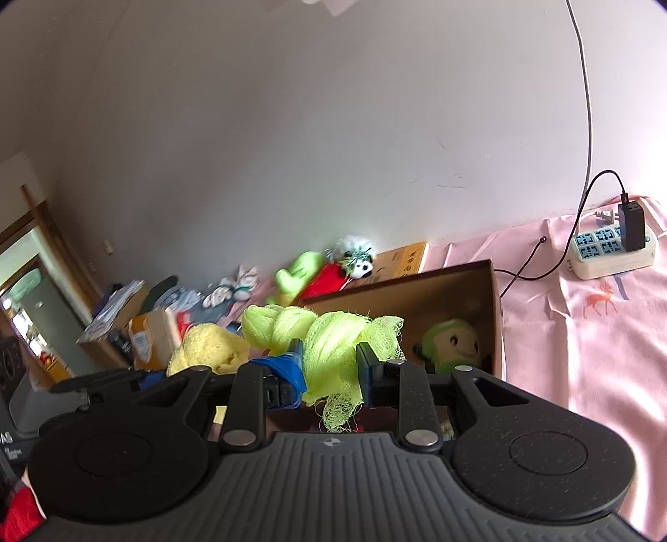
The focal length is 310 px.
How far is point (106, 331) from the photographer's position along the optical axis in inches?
37.64

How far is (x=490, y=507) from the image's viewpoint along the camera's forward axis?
3.5 centimetres

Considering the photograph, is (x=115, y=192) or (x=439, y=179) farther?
(x=115, y=192)

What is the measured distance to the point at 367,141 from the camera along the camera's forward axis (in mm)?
631

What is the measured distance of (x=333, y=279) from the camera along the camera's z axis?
0.725 m

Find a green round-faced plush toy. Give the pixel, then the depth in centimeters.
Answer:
[452,346], 33.4 centimeters

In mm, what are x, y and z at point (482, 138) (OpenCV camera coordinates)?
(297, -262, 526)

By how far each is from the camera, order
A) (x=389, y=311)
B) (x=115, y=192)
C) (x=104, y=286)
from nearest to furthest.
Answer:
1. (x=389, y=311)
2. (x=115, y=192)
3. (x=104, y=286)

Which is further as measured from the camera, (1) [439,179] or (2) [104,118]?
(2) [104,118]

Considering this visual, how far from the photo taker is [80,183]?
49.67 inches

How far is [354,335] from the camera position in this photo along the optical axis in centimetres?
14.2

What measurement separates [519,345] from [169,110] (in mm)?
1061

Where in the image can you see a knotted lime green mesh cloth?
(325, 338)

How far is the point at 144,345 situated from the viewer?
2.699 ft

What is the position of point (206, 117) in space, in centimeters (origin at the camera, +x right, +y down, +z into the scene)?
(-35.6, -43.1, 74.8)

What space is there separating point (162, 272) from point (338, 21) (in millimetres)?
1262

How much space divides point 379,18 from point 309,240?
59.2cm

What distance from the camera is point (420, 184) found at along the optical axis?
2.095 feet

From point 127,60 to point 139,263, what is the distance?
3.270 ft

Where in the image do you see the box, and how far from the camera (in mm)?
(494, 300), 304 mm

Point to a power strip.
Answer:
(611, 250)

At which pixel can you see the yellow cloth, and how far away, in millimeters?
[209,346], 216 millimeters
